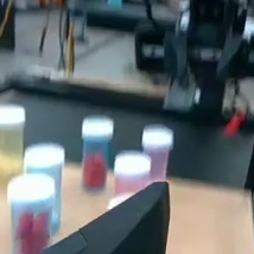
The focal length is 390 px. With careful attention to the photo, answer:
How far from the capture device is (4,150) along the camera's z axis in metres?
0.38

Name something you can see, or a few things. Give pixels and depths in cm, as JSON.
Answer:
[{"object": "bottles", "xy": [32, 194], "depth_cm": 25.3}]

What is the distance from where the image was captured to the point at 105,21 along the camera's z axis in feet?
3.38

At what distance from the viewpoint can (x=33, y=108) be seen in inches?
27.73

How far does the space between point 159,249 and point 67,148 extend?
0.47 m

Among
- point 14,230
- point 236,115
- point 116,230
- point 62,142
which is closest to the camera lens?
point 116,230

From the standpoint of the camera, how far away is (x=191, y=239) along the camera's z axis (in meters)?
0.32

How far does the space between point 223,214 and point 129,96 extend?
43.6cm

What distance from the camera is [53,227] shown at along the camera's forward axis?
321mm

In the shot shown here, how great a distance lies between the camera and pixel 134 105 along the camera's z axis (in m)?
0.75

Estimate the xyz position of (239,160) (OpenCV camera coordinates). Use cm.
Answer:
(17.2, 5.2, 57.5)

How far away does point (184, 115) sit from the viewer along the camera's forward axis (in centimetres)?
72.0

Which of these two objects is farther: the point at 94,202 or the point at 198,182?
the point at 198,182

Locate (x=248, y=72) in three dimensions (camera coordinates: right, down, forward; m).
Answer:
(0.161, -0.073, 0.494)

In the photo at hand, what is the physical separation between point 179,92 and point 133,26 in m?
0.32

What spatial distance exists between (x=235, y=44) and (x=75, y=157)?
25.7 centimetres

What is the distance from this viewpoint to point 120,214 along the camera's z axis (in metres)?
0.09

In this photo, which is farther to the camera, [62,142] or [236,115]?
[236,115]
